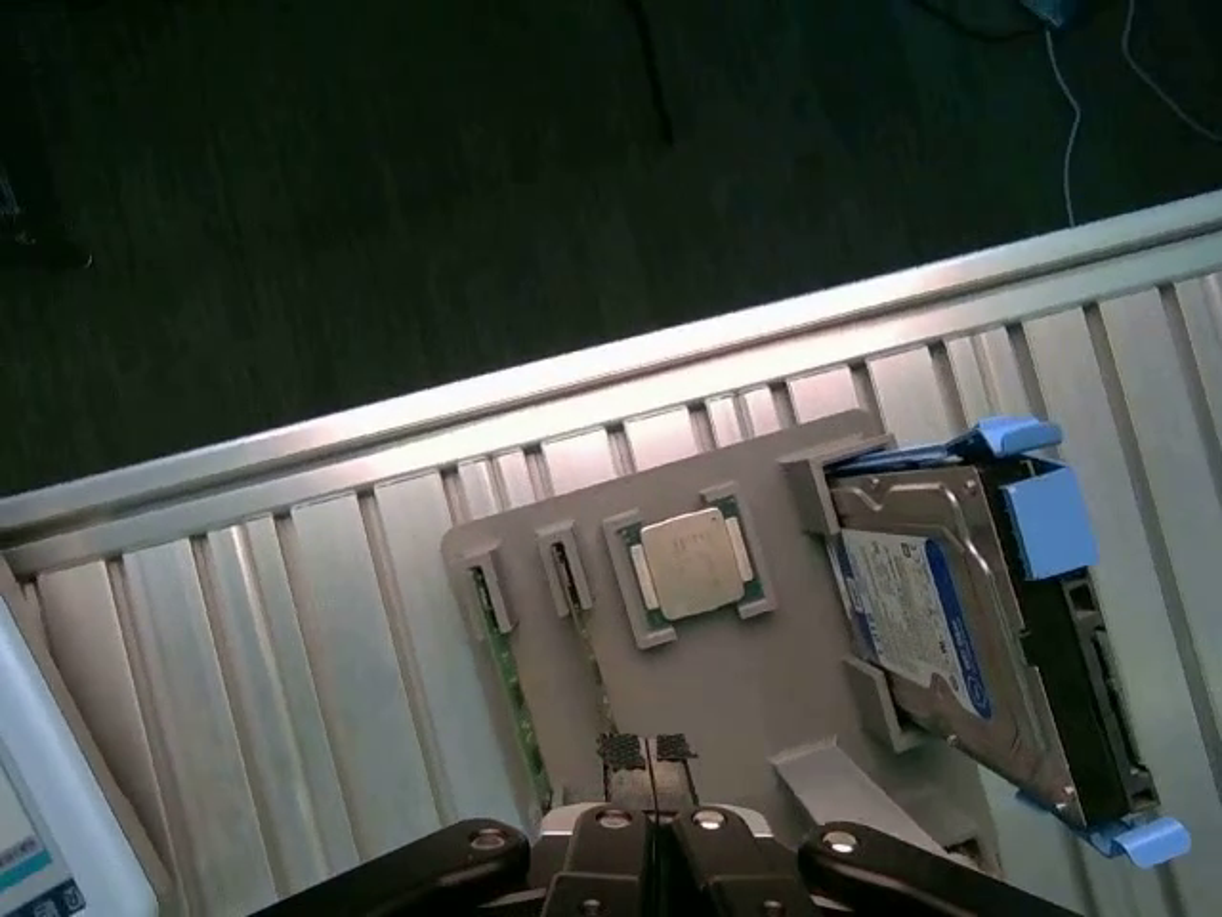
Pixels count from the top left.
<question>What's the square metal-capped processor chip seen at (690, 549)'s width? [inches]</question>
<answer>The square metal-capped processor chip seen at (690, 549): about 1.5 inches.</answer>
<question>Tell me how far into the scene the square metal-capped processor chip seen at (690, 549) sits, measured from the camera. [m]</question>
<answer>That's 0.329 meters.</answer>
